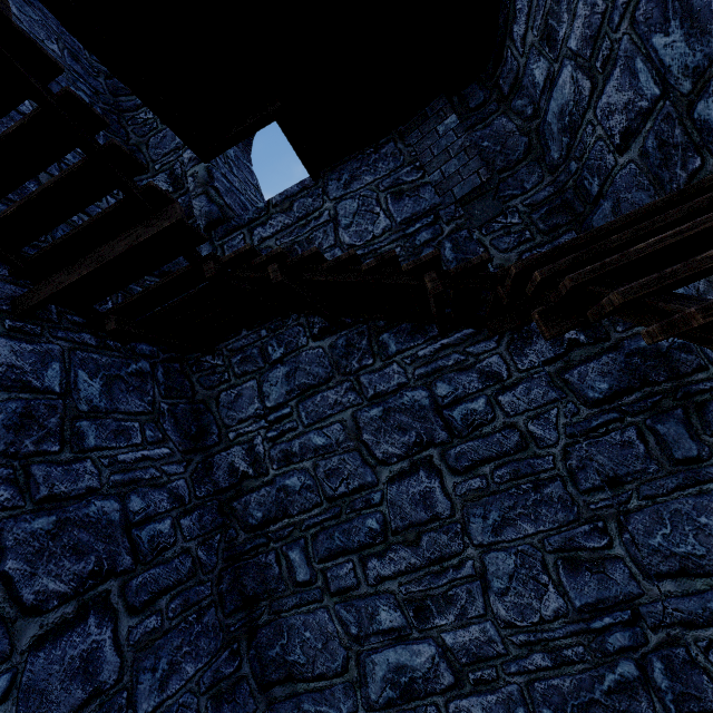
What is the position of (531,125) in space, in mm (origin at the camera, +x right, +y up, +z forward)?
(2223, 2928, 4516)

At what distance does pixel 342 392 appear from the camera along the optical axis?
4.91 metres

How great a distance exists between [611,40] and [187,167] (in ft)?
19.1

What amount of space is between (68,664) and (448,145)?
22.4ft

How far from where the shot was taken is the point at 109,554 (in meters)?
3.52

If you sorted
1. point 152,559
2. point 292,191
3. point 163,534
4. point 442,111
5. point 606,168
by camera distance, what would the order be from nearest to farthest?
point 606,168, point 152,559, point 163,534, point 442,111, point 292,191

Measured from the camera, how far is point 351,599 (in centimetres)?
446

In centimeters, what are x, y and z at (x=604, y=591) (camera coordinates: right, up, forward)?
(263, -249, 379)

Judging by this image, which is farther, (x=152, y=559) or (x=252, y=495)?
(x=252, y=495)

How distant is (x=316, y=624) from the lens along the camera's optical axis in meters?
4.52

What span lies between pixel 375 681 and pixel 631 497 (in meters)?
3.62

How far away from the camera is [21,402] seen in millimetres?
3355

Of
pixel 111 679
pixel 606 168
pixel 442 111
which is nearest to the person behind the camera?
pixel 111 679

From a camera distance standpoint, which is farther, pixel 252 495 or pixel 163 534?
pixel 252 495

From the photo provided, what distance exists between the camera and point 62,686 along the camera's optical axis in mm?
2801

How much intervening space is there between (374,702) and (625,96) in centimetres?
674

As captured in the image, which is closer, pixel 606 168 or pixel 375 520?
pixel 606 168

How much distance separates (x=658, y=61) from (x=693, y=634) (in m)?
5.14

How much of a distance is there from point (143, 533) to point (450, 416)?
377 cm

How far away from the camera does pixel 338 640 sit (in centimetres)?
443

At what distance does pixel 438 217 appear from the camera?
194 inches

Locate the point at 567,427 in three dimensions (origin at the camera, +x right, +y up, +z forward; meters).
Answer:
(2.44, -0.82, 4.11)

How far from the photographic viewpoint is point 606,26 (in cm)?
293
